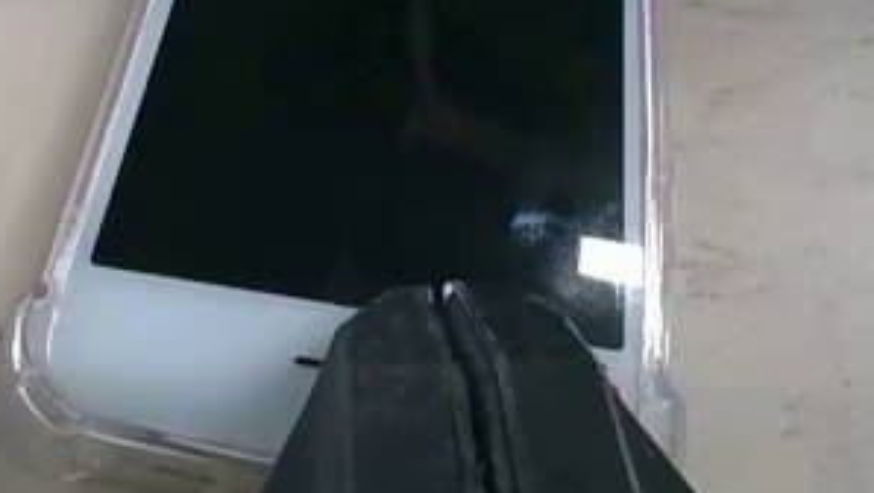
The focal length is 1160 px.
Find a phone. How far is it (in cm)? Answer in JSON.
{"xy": [382, 80], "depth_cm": 12.2}
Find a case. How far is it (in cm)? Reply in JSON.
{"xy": [71, 444], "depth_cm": 10.3}
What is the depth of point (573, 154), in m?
0.120
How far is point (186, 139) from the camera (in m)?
0.117
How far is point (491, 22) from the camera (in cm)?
12.8
